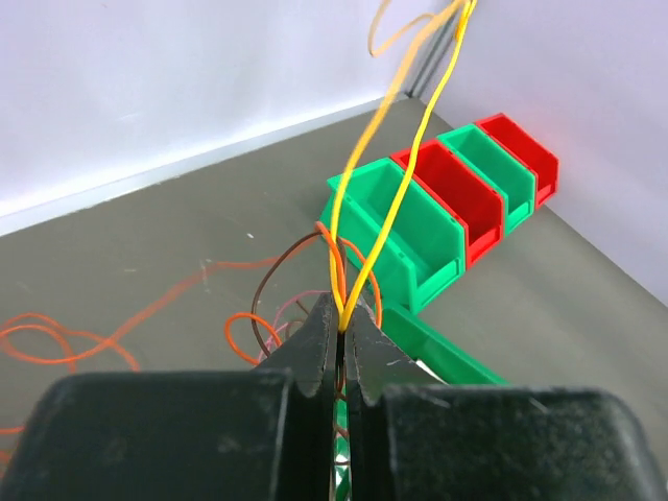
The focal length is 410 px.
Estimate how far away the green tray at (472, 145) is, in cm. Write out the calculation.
Physical size ≈ 18.3 cm
Edge pixels: (464, 126), (528, 216)
Size in pixels = √((528 - 464)² + (216 - 126)²) = 110 px
Distance = focal length · physical size / size in pixels = 410 · 18.3 / 110 = 68.2 cm
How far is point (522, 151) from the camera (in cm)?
76.8
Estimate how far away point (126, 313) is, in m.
0.381
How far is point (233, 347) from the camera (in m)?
0.397
